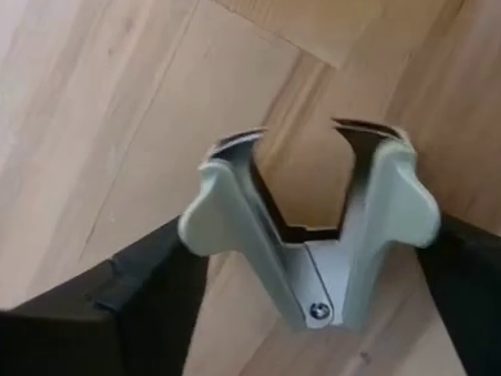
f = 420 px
In this image, the depth of the silver staple remover is roughly 10.2 centimeters.
